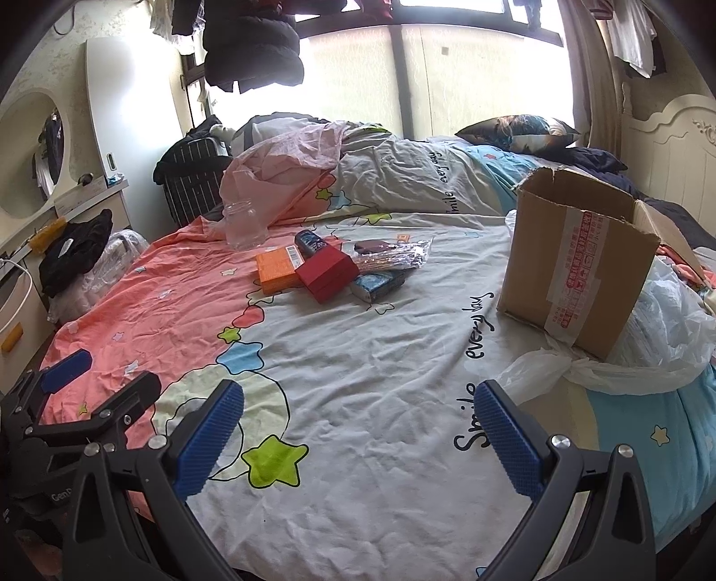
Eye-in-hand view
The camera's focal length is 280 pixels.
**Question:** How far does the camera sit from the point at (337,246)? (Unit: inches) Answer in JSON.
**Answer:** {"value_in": 19.3}

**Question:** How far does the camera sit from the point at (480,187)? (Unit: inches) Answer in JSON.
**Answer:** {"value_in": 21.5}

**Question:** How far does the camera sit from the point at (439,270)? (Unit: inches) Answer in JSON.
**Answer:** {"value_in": 15.6}

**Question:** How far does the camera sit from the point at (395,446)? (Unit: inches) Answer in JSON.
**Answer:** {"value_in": 7.9}

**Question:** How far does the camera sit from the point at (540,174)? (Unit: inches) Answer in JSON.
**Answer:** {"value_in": 11.5}

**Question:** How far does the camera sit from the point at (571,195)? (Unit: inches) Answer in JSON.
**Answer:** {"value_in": 12.6}

